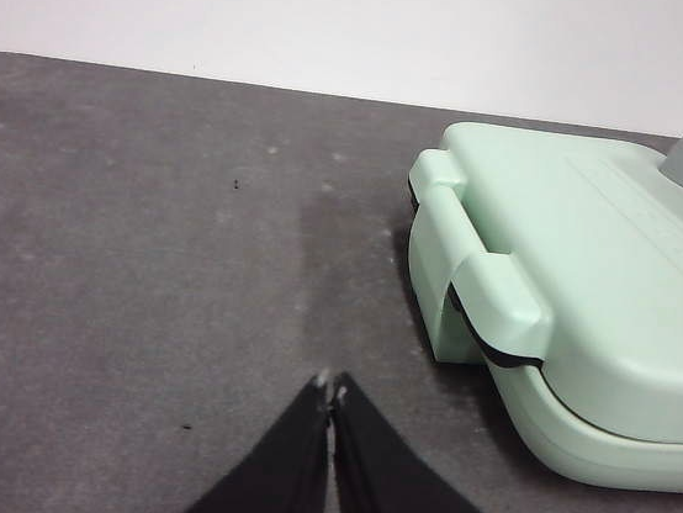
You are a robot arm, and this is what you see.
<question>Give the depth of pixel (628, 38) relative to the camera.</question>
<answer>70.0 cm</answer>
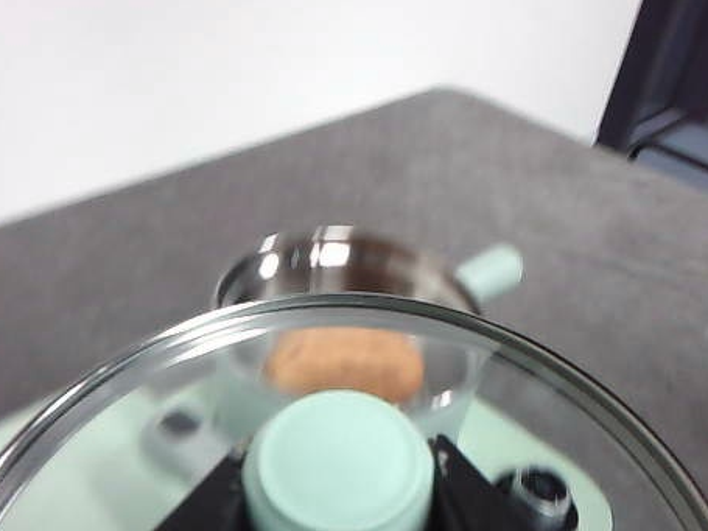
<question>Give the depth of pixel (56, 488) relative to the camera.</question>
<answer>15.8 cm</answer>
